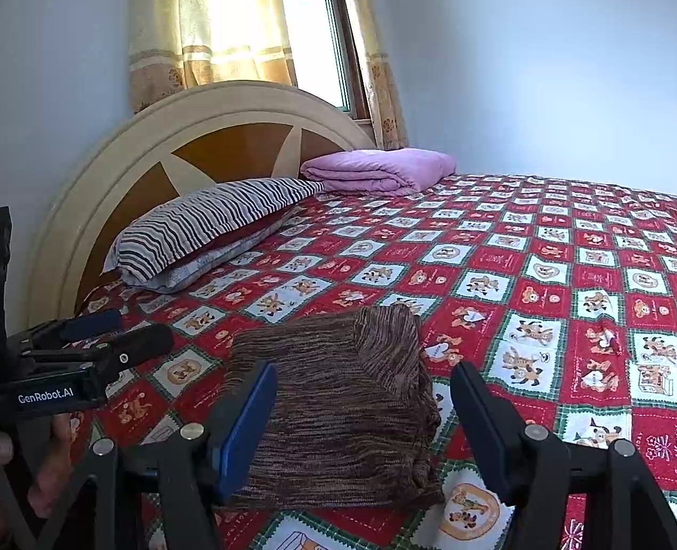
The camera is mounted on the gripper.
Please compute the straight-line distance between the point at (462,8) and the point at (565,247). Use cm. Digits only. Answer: 198.5
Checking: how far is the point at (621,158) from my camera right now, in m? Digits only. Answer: 1.358
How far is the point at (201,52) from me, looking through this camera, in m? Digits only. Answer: 0.942
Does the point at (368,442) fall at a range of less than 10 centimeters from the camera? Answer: Nope.
